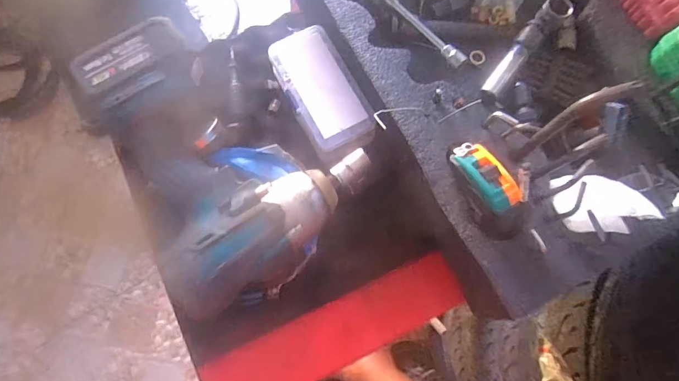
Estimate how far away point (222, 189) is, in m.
0.36
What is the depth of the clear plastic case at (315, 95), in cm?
43.2
